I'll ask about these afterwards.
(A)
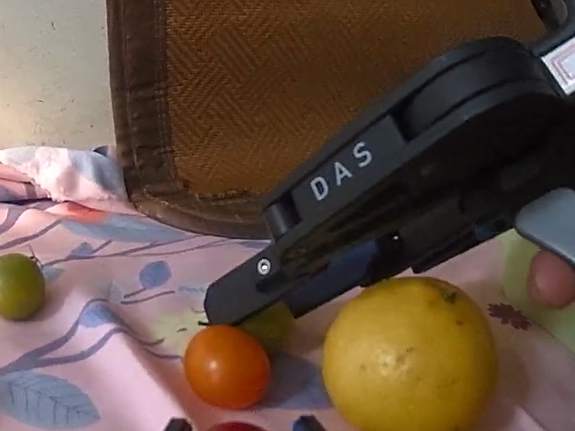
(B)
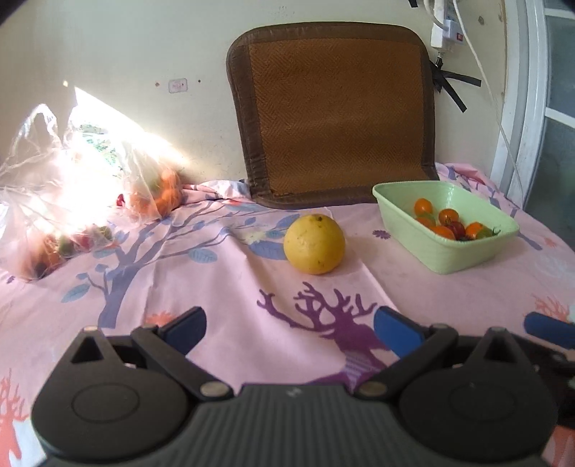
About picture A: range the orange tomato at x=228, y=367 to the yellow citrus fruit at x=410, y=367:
6.2 cm
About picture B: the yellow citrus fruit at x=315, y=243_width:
6.3 cm
